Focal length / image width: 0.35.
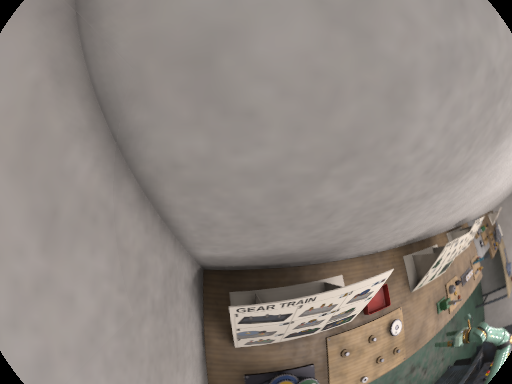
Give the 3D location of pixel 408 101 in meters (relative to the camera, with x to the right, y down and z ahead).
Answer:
(0.129, -0.077, 0.101)

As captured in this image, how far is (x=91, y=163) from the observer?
0.092 metres

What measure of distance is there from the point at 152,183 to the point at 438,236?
1461mm

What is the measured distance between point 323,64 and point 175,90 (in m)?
0.095

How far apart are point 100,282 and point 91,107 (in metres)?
0.130

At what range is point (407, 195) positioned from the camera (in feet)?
0.787

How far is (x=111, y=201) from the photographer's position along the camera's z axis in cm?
12.0

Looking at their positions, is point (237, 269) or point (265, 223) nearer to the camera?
point (265, 223)

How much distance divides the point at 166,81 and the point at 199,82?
2.2cm

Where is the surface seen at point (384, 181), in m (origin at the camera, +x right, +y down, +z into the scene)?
(0.171, -0.014, 0.199)

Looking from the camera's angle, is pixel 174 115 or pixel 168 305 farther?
pixel 168 305

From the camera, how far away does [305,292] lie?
546 mm

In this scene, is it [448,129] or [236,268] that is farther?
[236,268]

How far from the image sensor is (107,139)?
109 mm

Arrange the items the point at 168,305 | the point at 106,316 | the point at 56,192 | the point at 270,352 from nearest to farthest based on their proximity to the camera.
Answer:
the point at 56,192
the point at 106,316
the point at 168,305
the point at 270,352

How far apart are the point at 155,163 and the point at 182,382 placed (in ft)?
1.254

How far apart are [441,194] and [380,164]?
295 millimetres

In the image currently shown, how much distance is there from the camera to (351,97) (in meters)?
0.107

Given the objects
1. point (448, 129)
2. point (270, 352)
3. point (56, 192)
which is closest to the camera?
point (56, 192)

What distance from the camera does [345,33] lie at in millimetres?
68

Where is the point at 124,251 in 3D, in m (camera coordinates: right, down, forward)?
(-0.126, 0.057, 0.136)

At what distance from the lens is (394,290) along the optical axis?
553mm

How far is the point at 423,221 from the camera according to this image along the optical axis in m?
0.405
